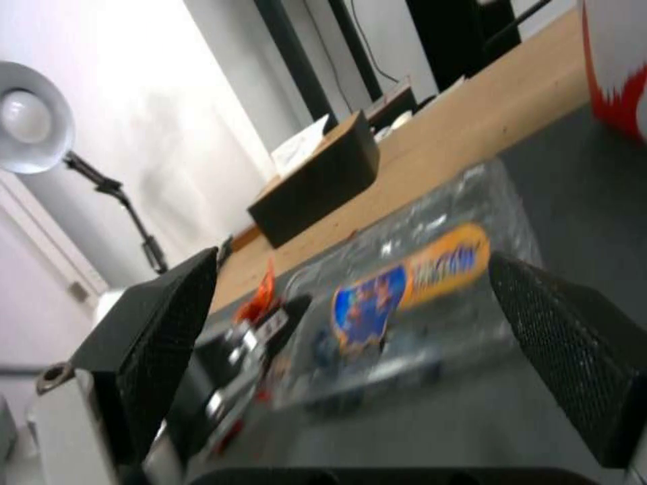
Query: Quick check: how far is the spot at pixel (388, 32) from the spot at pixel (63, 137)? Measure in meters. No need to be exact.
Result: 2.27 m
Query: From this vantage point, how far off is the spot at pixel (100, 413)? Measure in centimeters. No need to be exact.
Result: 7 cm
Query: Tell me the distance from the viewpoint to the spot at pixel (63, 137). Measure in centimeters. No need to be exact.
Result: 52 cm
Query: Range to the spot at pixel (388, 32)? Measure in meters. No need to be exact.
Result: 2.34 m
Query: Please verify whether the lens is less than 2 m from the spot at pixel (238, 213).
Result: Yes
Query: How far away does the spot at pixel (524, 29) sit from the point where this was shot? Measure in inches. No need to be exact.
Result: 88 in
